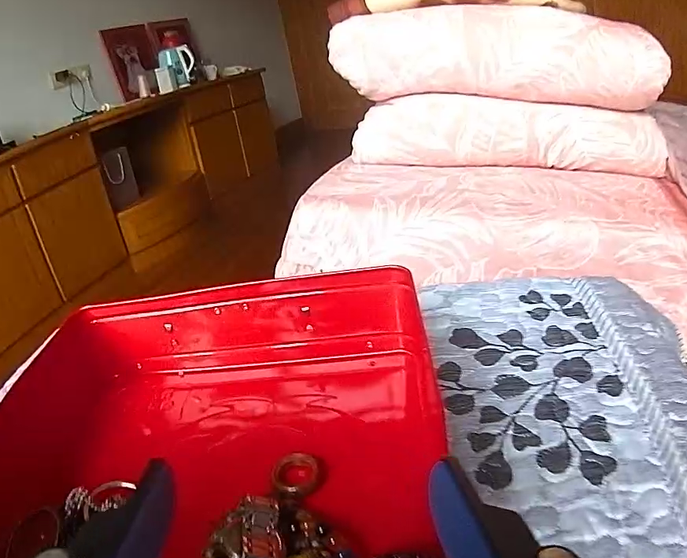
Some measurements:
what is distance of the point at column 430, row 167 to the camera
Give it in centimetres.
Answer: 91 cm
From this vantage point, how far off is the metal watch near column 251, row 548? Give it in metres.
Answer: 0.18 m
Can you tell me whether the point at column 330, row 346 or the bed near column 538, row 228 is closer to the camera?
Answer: the point at column 330, row 346
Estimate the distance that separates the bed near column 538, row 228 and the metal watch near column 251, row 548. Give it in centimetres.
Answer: 63 cm
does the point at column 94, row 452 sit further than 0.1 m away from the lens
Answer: yes
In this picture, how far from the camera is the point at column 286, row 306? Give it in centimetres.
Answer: 32 cm
